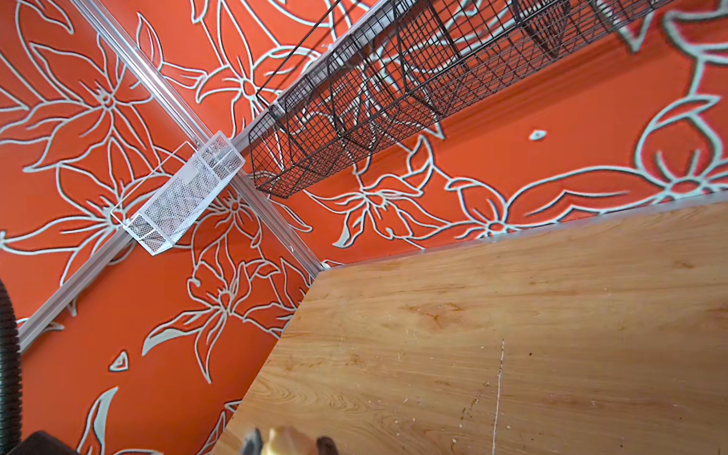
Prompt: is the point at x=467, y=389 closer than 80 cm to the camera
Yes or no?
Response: Yes.

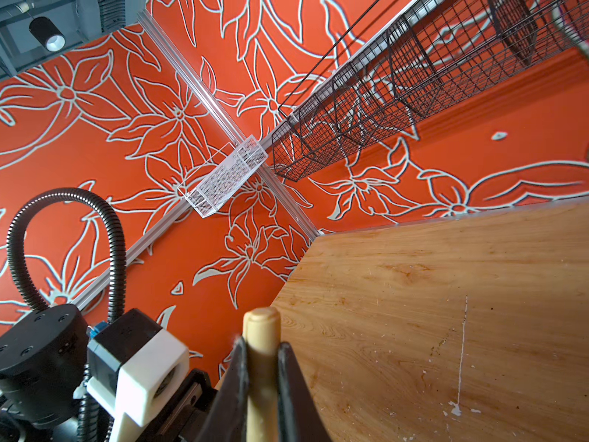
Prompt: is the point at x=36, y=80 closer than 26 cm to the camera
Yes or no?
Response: No.

